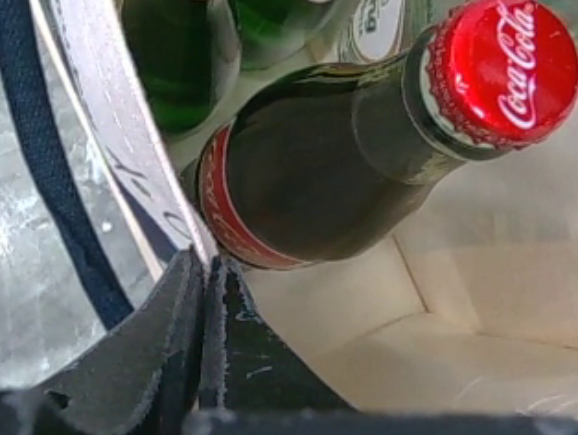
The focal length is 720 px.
Q1. Looking at this photo, is pixel x=35, y=249 or pixel x=107, y=45 farther from where the picture was taken?
A1. pixel x=35, y=249

Q2. Taking depth into account, what's the distance between pixel x=15, y=238 and pixel x=72, y=397 (cm)? Just the number.
A2. 31.5

Q3. I want the one farther from the camera, pixel x=72, y=397 or pixel x=15, y=238.
A3. pixel x=15, y=238

Q4. distance from camera to pixel x=359, y=376 (cm)? Just the number.
A4. 36.1

Q5. what is distance between pixel x=369, y=105 and pixel x=359, y=376
(Unit: cm) Just the number.
A5. 23.0

Q6. Work out how far pixel x=258, y=82 is from the camera's viewpoint. (Unit: cm) Just the number.
A6. 39.4

Q7. Let me check the distance from pixel x=107, y=45 to pixel x=258, y=82. (Unit: cm) Just the number.
A7. 25.7

Q8. Give me the depth of pixel x=369, y=105. (Unit: cm) Just the number.
A8. 15.5

